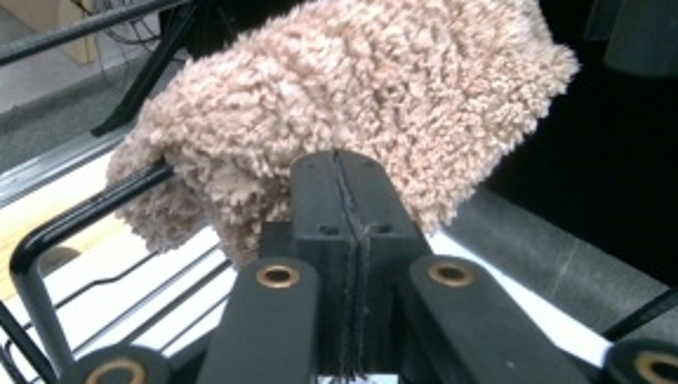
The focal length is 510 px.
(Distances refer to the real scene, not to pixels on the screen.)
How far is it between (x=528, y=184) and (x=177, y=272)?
1.001 metres

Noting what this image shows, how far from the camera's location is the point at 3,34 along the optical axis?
151.6 centimetres

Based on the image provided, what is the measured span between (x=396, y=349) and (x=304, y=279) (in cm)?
2.3

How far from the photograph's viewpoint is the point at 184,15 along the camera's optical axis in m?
1.292

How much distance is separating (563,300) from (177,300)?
109.4 cm

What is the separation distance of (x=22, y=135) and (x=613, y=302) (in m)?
1.503

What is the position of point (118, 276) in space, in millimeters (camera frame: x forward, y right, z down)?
(362, -162, 62)

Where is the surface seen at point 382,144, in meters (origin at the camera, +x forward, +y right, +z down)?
(0.139, 0.011, -0.013)

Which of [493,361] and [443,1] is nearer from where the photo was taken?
[493,361]

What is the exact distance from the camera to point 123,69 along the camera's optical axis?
153.3cm

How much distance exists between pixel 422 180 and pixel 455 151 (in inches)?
0.59

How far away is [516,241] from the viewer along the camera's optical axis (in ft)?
4.424

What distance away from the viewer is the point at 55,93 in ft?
4.550

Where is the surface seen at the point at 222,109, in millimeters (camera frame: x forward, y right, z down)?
(114, -27, -19)

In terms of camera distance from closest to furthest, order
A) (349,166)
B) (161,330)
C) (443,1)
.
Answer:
(349,166) → (443,1) → (161,330)

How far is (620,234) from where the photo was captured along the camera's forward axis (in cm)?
113.4

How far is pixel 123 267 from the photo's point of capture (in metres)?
0.370

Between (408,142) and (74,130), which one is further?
(74,130)

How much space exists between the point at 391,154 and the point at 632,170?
3.480 ft

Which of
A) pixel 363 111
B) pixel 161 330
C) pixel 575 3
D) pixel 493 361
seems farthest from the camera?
pixel 575 3

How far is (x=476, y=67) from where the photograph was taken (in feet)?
0.519

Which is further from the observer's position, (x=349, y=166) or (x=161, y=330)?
(x=161, y=330)

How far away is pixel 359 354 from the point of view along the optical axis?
0.085 m
